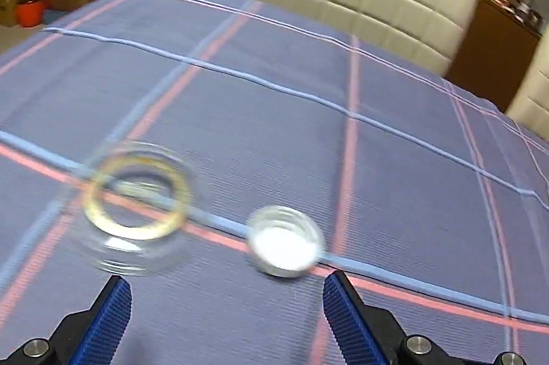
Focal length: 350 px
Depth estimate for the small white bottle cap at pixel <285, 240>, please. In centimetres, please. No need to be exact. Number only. 18
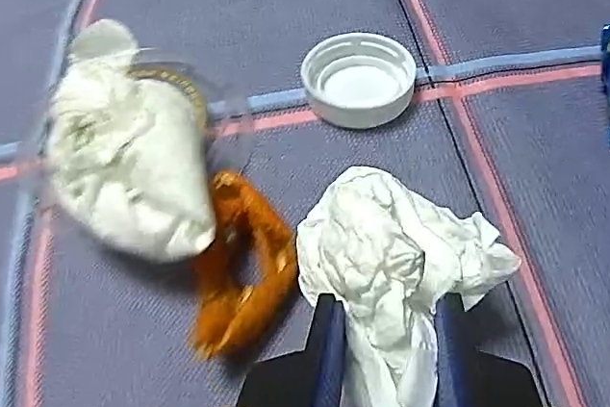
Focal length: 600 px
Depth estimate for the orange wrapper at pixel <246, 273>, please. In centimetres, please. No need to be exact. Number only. 16
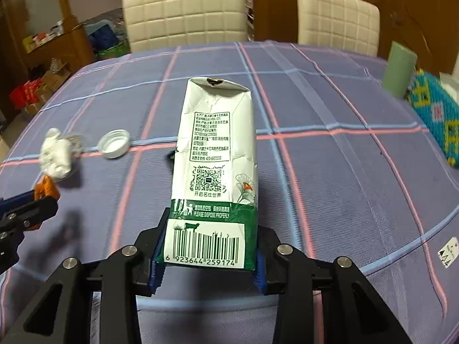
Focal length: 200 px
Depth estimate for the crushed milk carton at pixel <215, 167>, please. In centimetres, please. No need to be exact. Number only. 9
